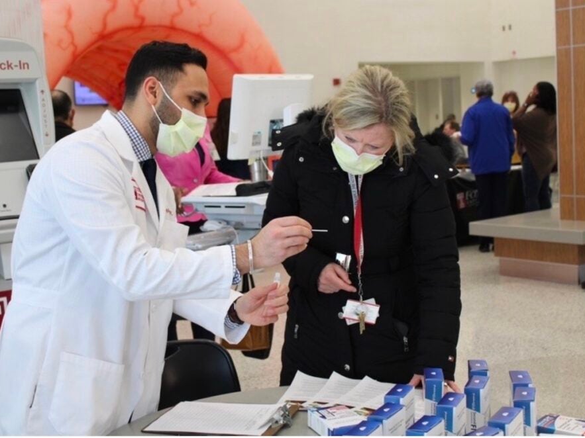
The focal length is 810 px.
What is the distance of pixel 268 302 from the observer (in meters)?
2.17

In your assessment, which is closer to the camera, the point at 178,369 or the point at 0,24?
the point at 178,369

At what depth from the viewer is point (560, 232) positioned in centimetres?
644

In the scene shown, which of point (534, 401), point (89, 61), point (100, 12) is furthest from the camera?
point (89, 61)

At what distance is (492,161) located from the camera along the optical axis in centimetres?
814

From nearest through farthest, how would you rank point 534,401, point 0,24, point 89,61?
point 534,401
point 0,24
point 89,61

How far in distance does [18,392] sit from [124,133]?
710 millimetres

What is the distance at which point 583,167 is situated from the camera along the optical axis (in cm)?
686

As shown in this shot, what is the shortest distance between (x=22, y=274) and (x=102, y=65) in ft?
20.7

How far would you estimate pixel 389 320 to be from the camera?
95.1 inches

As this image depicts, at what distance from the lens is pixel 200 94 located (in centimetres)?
218

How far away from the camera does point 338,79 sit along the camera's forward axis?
12846 millimetres

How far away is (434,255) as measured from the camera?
2343 millimetres

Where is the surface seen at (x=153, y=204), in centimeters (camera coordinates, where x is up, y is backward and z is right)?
(4, -215, -37)

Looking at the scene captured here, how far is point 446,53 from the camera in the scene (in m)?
15.0

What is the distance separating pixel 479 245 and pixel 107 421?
7.24 metres

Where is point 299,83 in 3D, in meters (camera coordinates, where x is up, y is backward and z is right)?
(0.72, -4.32, 0.04)

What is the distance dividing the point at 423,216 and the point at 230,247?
0.68 m

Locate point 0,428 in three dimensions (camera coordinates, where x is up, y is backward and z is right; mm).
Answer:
(-549, -2112, -763)

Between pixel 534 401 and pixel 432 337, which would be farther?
pixel 432 337

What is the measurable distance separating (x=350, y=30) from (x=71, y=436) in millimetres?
11732

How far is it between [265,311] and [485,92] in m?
6.75

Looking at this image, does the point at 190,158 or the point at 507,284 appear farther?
the point at 507,284
